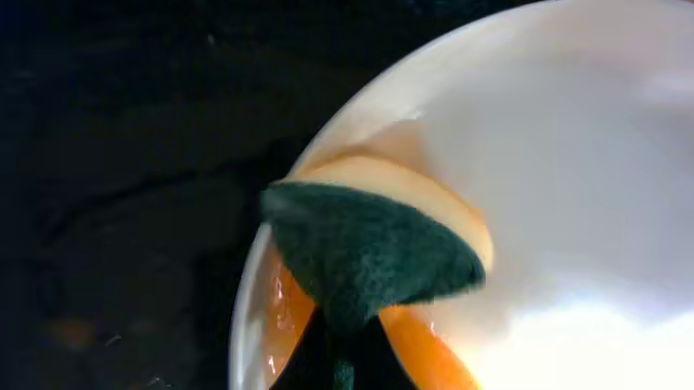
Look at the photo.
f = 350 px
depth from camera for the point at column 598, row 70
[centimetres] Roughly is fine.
10 centimetres
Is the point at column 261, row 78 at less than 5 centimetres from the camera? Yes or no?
No
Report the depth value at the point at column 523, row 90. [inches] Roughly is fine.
4 inches
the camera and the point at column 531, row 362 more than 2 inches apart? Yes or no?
Yes
